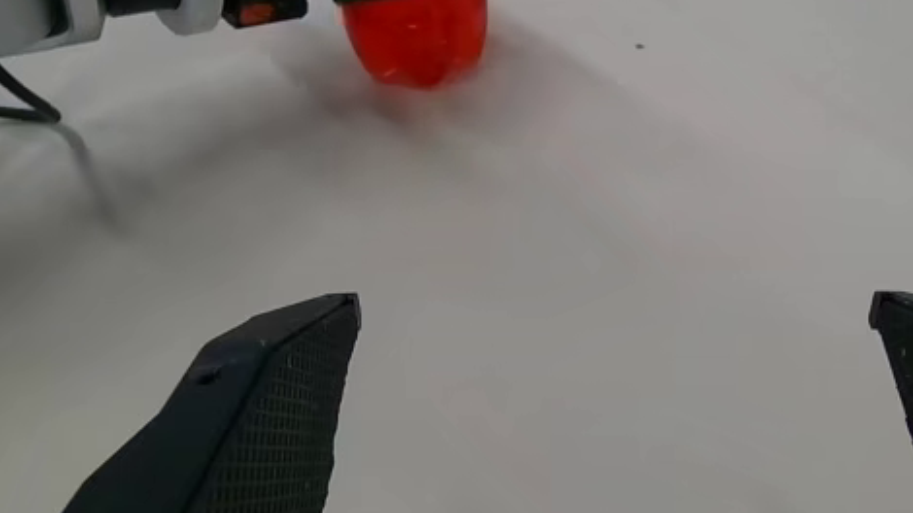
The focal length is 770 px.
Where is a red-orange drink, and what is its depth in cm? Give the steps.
Pixel: (418, 30)
Edge pixels: (355, 54), (487, 20)
Span in the image = sqrt((487 - 355)^2 + (54 - 20)^2) = 136 px
Physical span ≈ 6.0 cm
Distance from the camera = focal length * physical span / span in the image = 770 * 6.0 / 136 = 34.0 cm
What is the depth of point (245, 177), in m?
0.304
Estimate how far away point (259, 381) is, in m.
0.073
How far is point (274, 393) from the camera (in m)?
0.076
